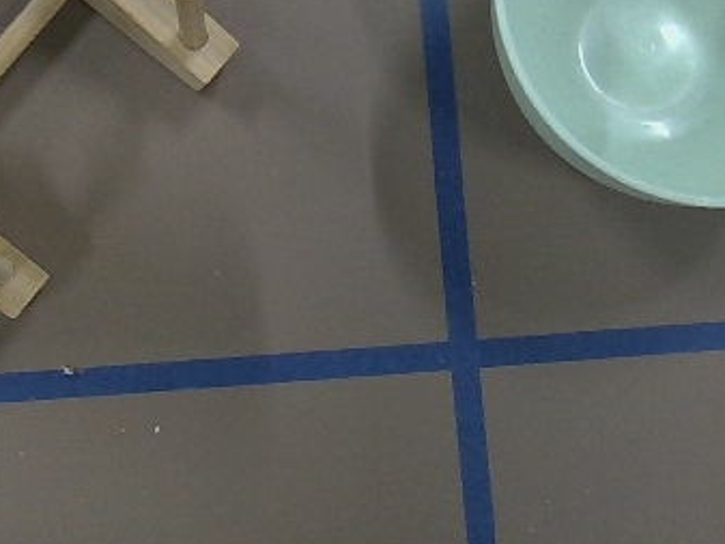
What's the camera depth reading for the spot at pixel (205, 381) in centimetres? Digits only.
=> 34.2
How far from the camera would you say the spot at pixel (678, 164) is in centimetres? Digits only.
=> 34.4
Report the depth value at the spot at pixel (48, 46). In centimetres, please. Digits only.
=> 34.8
